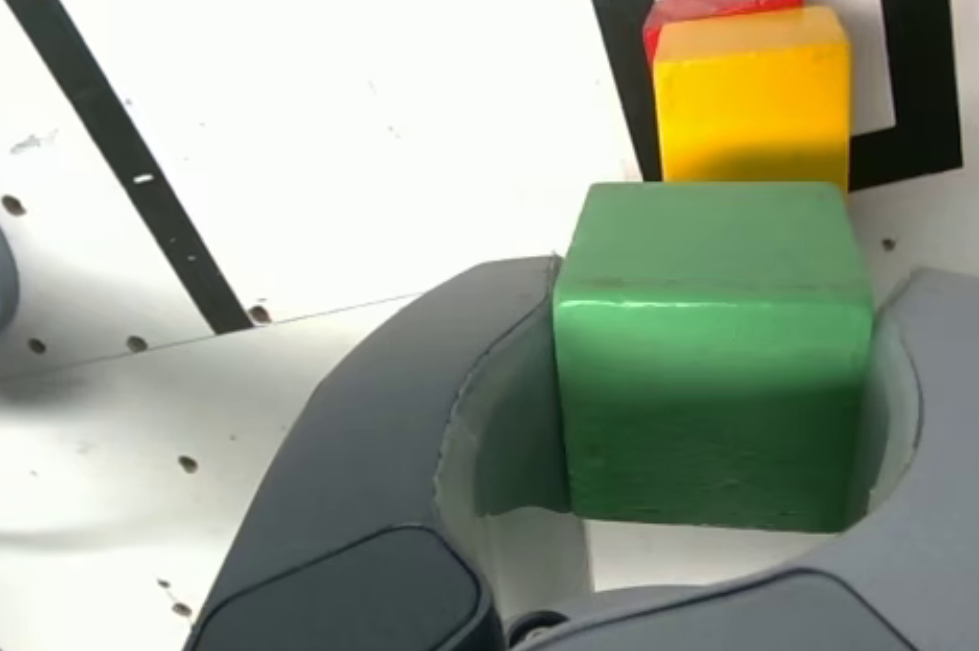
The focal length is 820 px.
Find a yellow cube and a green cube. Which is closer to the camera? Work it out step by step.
Yellow cube: at (750, 88), depth ≈ 16.8 cm
Green cube: at (712, 303), depth ≈ 9.7 cm
Depths: 9.7 < 16.8
Closer to the camera: green cube
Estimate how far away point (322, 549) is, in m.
0.074
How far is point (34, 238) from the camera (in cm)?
32.3
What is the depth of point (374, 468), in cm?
8.2
